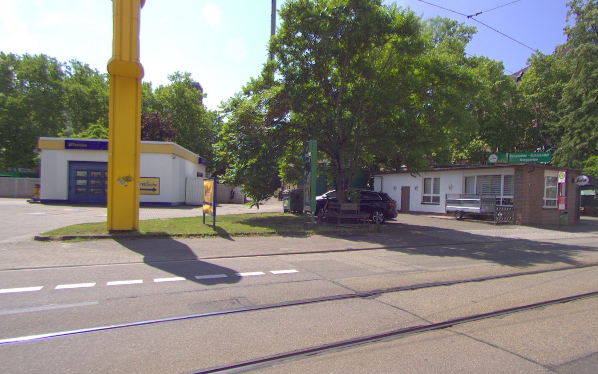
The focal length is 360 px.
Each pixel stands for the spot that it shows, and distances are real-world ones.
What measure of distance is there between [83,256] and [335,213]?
9752 millimetres

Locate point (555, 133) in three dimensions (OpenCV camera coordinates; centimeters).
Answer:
(3367, -678, 4780)

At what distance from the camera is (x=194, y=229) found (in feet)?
37.0

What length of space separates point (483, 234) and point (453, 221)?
16.5 ft

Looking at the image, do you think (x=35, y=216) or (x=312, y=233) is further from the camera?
(x=35, y=216)

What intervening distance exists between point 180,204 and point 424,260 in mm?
19715

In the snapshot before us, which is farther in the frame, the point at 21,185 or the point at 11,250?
the point at 21,185

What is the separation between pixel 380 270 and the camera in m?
7.08

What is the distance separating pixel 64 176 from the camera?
25.3m

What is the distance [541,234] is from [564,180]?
30.9 feet

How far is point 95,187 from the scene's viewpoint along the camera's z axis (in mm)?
31431

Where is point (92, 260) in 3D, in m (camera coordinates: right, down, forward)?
(-4.29, 1.48, 7.34)

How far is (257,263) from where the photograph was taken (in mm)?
7427

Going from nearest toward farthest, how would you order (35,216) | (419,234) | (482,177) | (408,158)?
(419,234) → (35,216) → (408,158) → (482,177)

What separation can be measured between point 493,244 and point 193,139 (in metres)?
42.6

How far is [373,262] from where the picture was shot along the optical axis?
311 inches

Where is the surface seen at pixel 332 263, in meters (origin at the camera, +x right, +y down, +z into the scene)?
(0.72, 1.59, 7.74)

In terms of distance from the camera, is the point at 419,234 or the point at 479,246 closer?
the point at 479,246

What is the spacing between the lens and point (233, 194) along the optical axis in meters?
38.7

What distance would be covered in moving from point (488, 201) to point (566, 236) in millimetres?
6560

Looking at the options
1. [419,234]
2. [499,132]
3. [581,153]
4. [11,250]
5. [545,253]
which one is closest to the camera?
[11,250]

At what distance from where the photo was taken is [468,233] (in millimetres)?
14876

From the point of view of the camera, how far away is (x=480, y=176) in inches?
921
